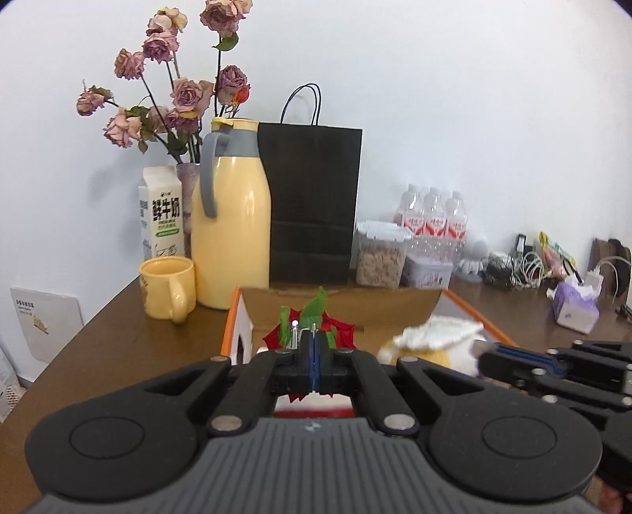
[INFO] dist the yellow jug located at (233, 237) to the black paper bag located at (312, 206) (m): 0.201
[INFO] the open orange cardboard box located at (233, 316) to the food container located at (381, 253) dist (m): 0.373
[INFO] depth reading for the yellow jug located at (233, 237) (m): 0.449
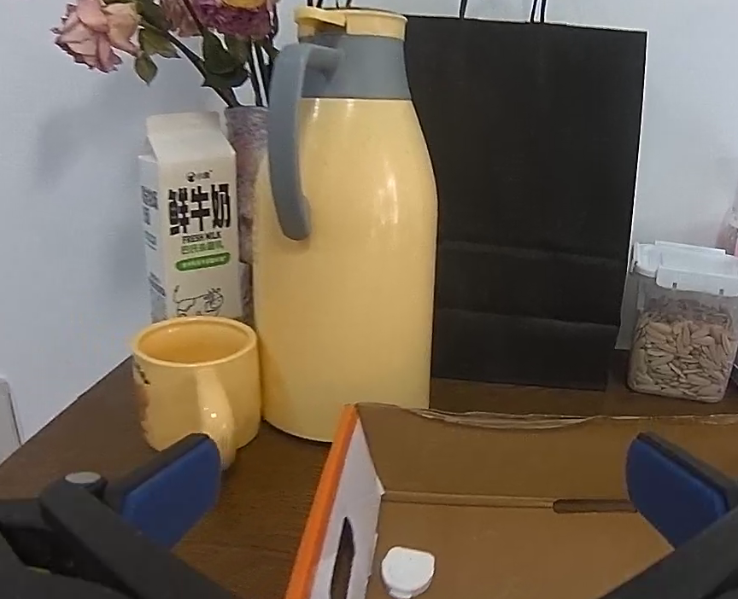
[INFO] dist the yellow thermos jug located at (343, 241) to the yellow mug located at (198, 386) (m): 0.138
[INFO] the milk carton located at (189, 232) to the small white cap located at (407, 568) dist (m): 0.342
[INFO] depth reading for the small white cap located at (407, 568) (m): 0.325
